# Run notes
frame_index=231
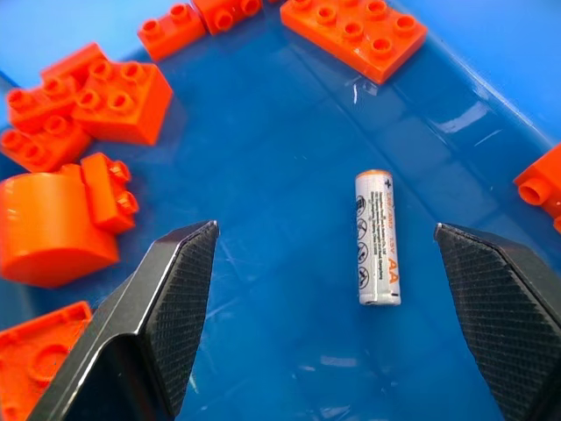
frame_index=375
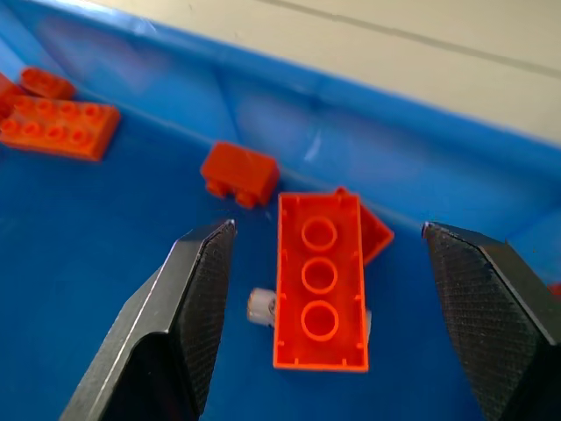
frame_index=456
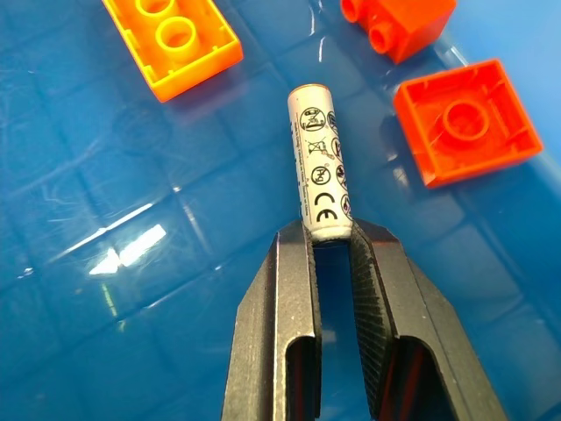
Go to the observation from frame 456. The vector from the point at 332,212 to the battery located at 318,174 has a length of 1.2 cm.
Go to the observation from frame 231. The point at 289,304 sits 12.8 cm from the camera.
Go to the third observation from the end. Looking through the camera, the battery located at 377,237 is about 12.2 cm away.
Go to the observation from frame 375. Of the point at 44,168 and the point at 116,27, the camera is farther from the point at 44,168.
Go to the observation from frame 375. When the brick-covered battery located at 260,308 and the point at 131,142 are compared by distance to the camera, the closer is the brick-covered battery located at 260,308.
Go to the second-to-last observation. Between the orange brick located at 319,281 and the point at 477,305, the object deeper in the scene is the orange brick located at 319,281.
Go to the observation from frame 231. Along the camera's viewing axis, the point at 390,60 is 15.0 cm out.
